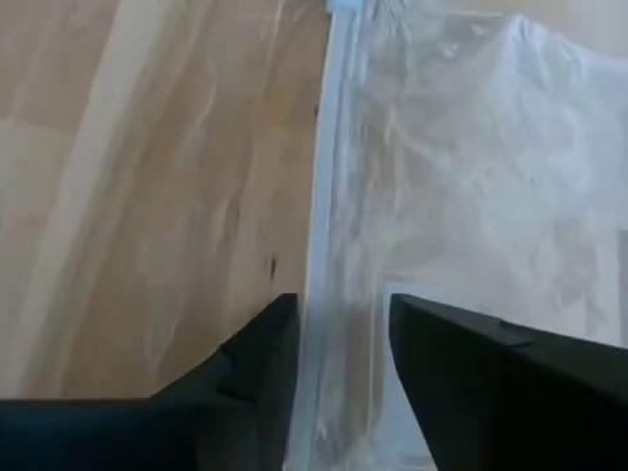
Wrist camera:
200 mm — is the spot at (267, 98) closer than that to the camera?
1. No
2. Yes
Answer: 2.
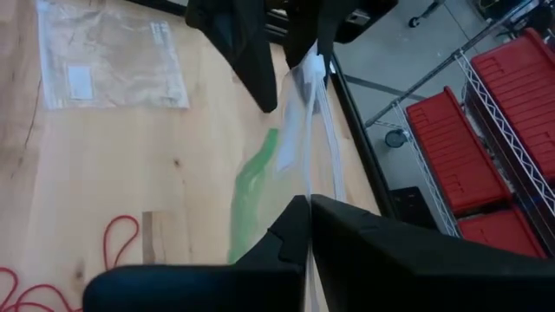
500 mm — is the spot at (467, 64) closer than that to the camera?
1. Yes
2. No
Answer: 2.
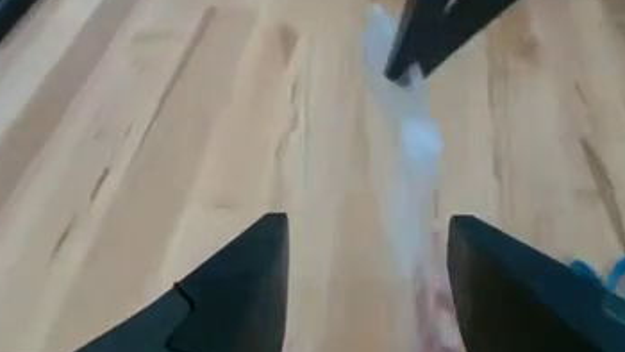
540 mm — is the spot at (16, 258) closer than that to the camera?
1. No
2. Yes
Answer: 2.
